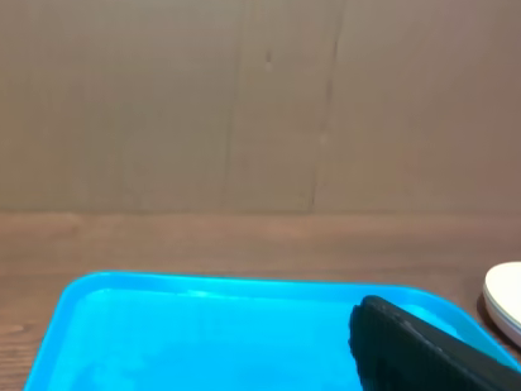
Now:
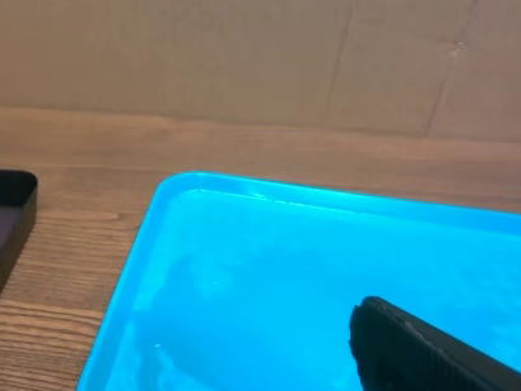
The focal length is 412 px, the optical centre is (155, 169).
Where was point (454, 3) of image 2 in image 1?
[313, 102]
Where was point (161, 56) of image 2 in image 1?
[67, 156]
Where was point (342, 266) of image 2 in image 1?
[237, 356]
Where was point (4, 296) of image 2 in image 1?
out of view
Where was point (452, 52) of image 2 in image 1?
[319, 141]
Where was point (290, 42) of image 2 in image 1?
[184, 138]
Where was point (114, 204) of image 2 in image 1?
[19, 314]
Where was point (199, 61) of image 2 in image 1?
[103, 159]
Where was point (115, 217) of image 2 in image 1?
[19, 329]
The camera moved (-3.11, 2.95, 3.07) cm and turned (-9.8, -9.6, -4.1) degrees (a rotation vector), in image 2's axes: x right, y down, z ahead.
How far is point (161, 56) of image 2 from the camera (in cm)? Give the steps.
Match in image 1: (67, 156)
Lens distortion: small
Corrected for the turn = (67, 156) rotated by (9.8, 9.6, 4.1) degrees = (140, 81)
Shift in y = 81 - 56 = 25 px
Pixels from centre = 81 - 169 = -88 px
Depth = (focal length * move down - pixels from centre * move ahead) / shift = (412 * 2.95 - (-88) * 3.07) / 25 = (1215.4 - (-270.16)) / 25 = 1485.56 / 25 = 59.4 cm
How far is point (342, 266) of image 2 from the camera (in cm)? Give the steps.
Match in image 1: (237, 356)
Lens distortion: small
Corrected for the turn = (237, 356) rotated by (9.8, 9.6, 4.1) degrees = (293, 290)
Shift in x = 293 - 342 = -49 px
Pixels from centre = 293 - 155 = 138 px
Depth = (focal length * move right - pixels from centre * move ahead) / shift = (412 * (-3.11) - 138 * 3.07) / (-49) = (-1281.32 - 423.66) / (-49) = -1704.98 / (-49) = 34.8 cm
